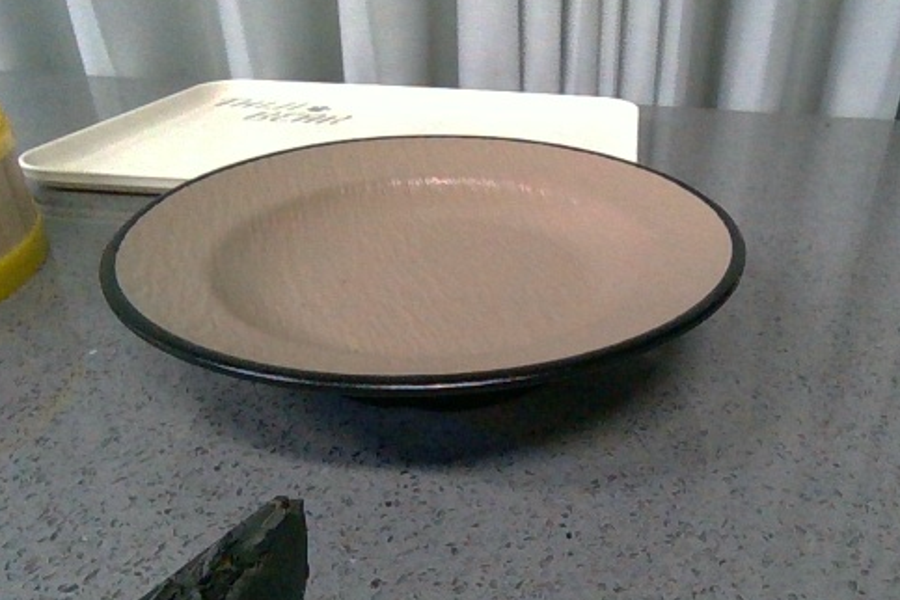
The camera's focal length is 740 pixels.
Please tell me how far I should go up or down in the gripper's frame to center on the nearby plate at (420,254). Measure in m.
0.051 metres down
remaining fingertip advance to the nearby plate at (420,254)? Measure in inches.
8.5 inches
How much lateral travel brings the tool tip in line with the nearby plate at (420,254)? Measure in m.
0.056 metres left
